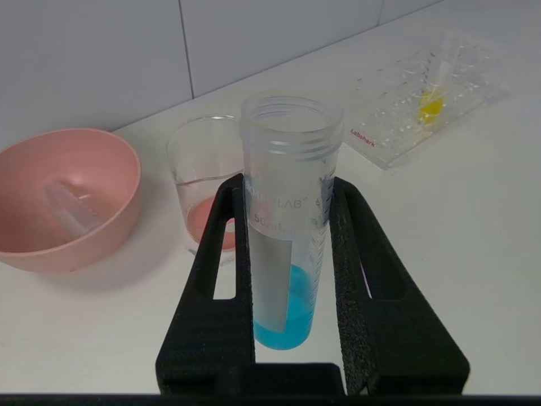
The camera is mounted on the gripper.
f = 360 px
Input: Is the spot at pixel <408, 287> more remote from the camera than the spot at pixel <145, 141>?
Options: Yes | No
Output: No
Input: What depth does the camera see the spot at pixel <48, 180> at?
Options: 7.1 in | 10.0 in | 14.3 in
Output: 14.3 in
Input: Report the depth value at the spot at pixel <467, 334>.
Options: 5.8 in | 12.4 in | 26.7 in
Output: 12.4 in
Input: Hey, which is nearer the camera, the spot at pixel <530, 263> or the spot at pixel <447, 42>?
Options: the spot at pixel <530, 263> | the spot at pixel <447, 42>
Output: the spot at pixel <530, 263>
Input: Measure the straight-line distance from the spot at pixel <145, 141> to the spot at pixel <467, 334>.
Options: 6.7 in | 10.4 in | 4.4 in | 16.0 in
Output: 16.0 in
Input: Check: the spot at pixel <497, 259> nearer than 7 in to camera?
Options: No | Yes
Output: No
